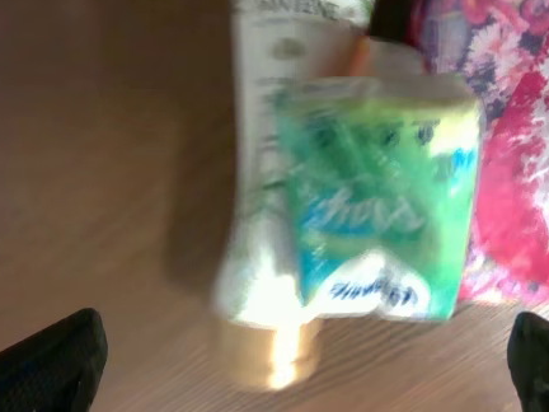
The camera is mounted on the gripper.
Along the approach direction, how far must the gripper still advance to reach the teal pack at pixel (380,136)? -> approx. 4 centimetres
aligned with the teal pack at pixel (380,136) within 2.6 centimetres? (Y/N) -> N
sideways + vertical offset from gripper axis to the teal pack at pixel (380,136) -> right: 2 centimetres, up: 4 centimetres
